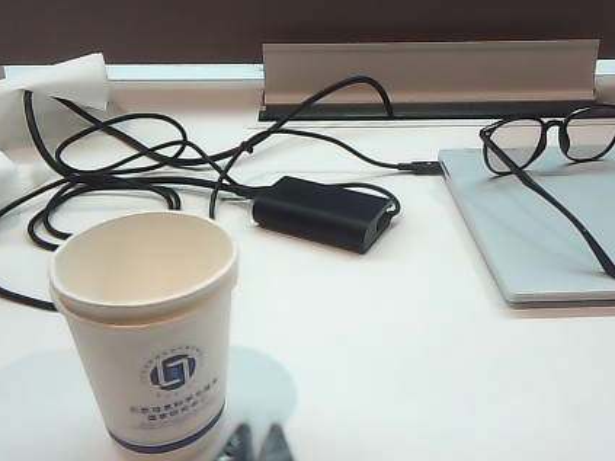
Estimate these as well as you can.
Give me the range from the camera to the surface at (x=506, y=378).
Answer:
13.5 inches
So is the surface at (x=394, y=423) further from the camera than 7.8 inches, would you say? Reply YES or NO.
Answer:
YES
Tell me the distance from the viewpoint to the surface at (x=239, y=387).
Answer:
13.5 inches
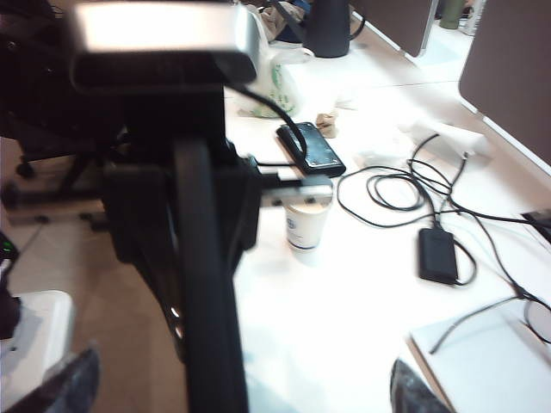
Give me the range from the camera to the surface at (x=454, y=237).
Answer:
25.2 inches
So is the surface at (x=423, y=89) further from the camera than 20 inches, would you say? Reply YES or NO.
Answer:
YES
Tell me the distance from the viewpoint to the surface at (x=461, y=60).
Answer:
48.7 inches
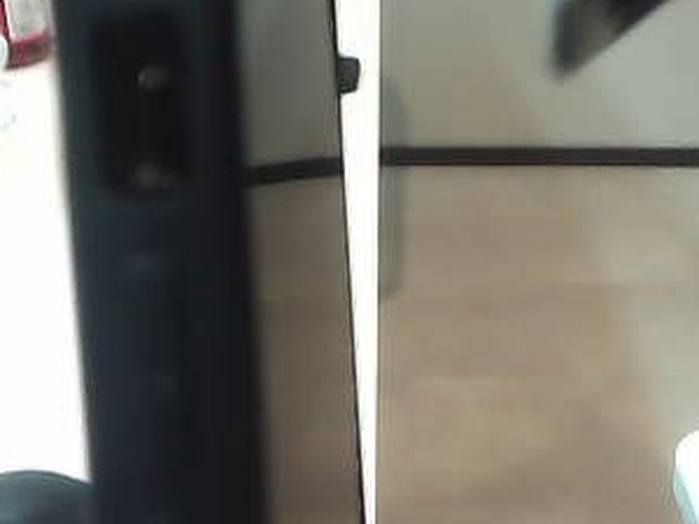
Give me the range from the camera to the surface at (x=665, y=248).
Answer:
85.8 inches
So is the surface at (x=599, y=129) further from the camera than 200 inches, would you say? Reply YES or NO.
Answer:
NO
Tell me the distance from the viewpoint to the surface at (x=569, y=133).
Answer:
94.8 inches
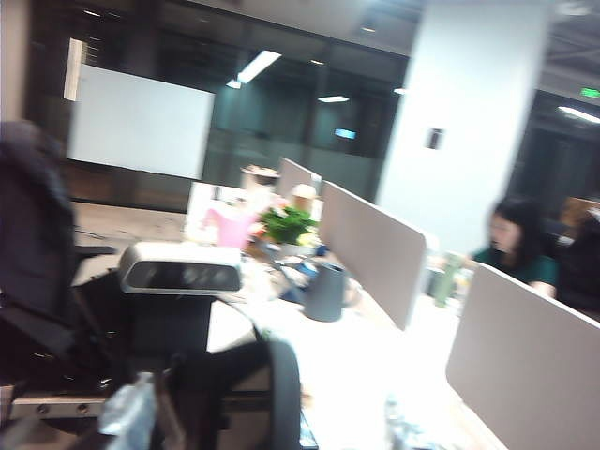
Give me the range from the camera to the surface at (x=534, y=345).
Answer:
32.0 inches
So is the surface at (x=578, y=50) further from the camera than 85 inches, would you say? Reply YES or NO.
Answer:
YES
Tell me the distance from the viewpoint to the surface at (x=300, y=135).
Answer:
193.6 inches
